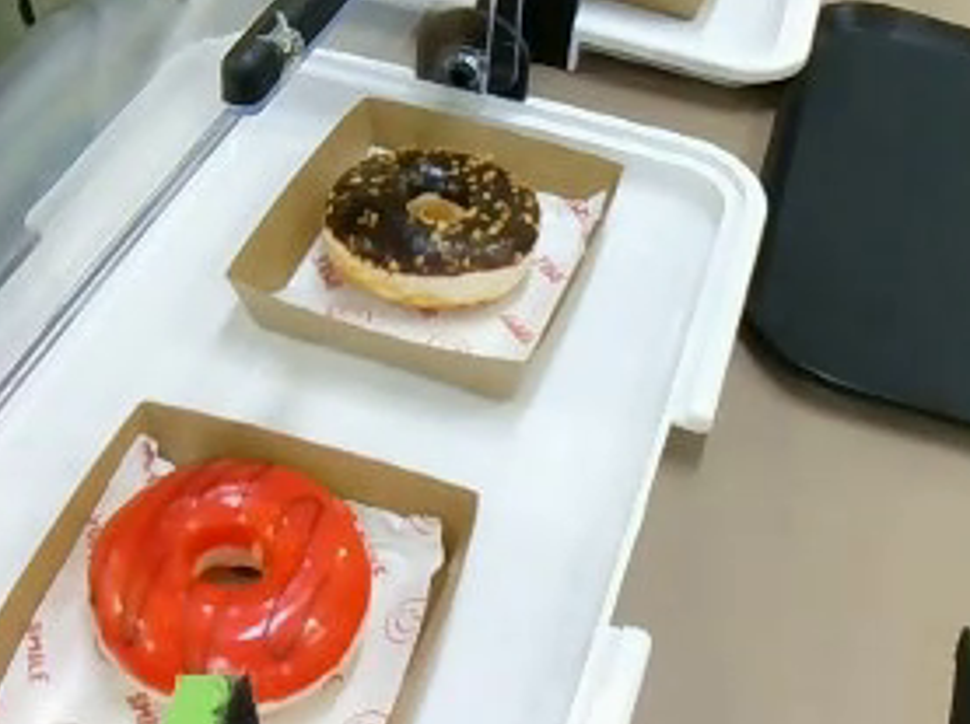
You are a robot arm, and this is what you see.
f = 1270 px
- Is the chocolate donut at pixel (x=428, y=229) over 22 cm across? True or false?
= false
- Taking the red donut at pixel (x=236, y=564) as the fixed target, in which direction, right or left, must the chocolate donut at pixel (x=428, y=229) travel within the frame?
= left
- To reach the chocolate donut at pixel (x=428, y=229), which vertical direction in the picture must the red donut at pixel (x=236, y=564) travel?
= up
